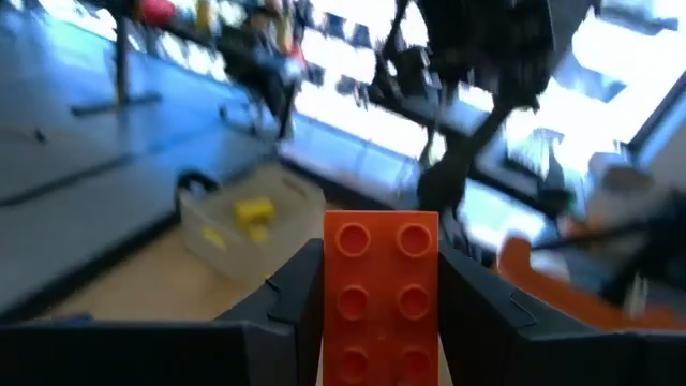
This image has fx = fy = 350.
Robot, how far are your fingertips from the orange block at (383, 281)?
20 millimeters
